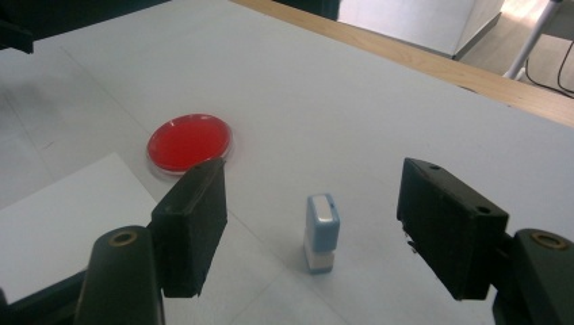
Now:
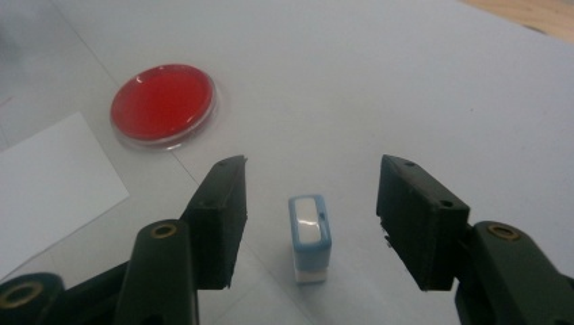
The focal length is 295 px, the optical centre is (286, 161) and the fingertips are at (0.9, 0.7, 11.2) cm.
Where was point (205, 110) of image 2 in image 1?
[226, 148]
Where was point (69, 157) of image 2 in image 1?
[110, 188]
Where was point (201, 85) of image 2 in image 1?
[221, 130]
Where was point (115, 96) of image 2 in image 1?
[151, 138]
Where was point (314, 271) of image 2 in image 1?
[326, 252]
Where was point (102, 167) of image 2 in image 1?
[139, 194]
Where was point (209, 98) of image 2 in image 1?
[227, 139]
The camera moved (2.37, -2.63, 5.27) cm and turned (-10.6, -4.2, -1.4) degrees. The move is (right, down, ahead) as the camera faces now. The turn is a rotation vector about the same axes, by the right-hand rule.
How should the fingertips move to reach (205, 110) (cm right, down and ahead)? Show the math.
Same point in image 1: (226, 148)
Lens distortion: small
Without the rotation = (226, 148) rotated by (10.6, 4.2, 1.4) degrees = (248, 91)
Shift in x = 248 - 205 = 43 px
Pixels from centre = 248 - 286 = -38 px
Depth = (focal length × move right - pixels from centre × move ahead) / shift = (295 × 2.37 - (-38) × 5.27) / 43 = (699.15 - (-200.26)) / 43 = 899.41 / 43 = 20.9 cm
Right of the camera = (x - centre x) × depth / focal length = (205 - 286) × 20.9 / 295 = -5.7 cm
Down from the camera = (y - centre y) × depth / focal length = (110 - 161) × 20.9 / 295 = -3.6 cm
From the fingertips = (right, down, depth) - fingertips = (-5.7, -3.6, 20.9) - (0.9, 0.7, 11.2) = (-6.6, -4.3, 9.7) cm
Would closing now pinch that exact spot? no
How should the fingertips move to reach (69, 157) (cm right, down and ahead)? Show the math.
Same point in image 1: (110, 188)
Lens distortion: small
Without the rotation = (110, 188) rotated by (10.6, 4.2, 1.4) degrees = (138, 129)
Shift in x = 138 - 69 = 69 px
Pixels from centre = 138 - 286 = -148 px
Depth = (focal length × move right - pixels from centre × move ahead) / shift = (295 × 2.37 - (-148) × 5.27) / 69 = (699.15 - (-779.96)) / 69 = 1479.11 / 69 = 21.4 cm
Right of the camera ≈ -15.9 cm
Down from the camera ≈ -0.3 cm
From the fingertips = (right, down, depth) - fingertips = (-15.9, -0.3, 21.4) - (0.9, 0.7, 11.2) = (-16.8, -1.0, 10.2) cm
Would closing now pinch that exact spot? no
